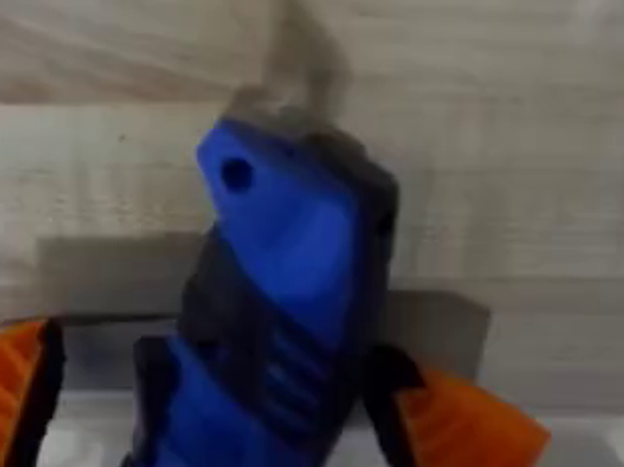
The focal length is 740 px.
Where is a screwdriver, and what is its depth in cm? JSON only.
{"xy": [258, 373], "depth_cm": 16.2}
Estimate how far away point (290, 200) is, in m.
0.143
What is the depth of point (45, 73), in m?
0.164
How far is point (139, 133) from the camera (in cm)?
17.1
